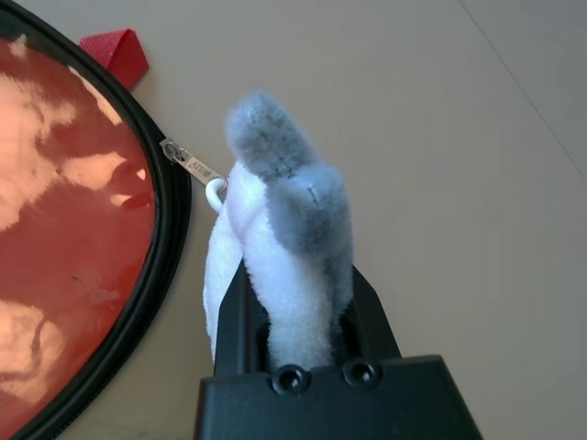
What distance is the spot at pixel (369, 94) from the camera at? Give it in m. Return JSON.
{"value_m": 0.227}

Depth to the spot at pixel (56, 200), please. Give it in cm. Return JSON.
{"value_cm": 16.9}

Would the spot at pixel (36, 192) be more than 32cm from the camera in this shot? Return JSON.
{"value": false}

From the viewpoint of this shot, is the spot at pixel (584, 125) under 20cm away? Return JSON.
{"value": false}

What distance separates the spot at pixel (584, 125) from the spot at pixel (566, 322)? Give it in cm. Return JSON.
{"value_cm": 16.5}

